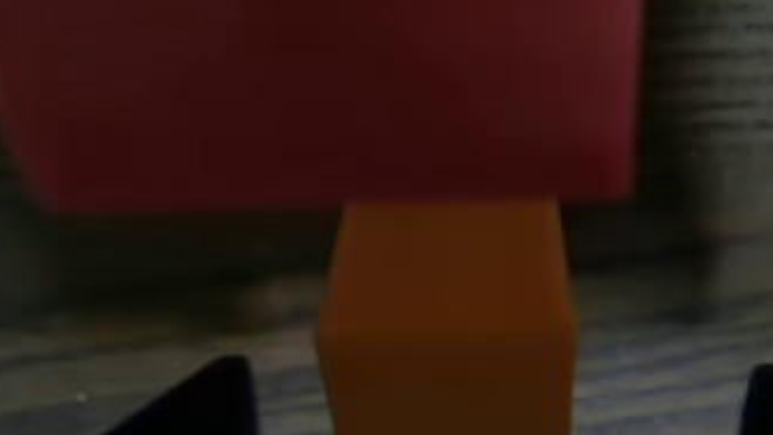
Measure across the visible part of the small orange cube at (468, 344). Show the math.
Actual size ≈ 2.5 cm
Opposite edges: (317, 347), (578, 342)
Apparent size = √((578 − 317)² + (347 − 342)²) = 261 px
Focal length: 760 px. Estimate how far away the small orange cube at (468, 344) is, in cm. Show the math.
Distance = focal length × actual size ÷ apparent size = 760 × 2.5 ÷ 261 = 7.3 cm
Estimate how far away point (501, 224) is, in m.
0.08
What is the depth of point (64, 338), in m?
0.11
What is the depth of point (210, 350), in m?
0.11
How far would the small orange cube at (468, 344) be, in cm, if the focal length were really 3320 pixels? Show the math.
Distance = focal length × actual size ÷ apparent size = 3320 × 2.5 ÷ 261 = 31.8 cm
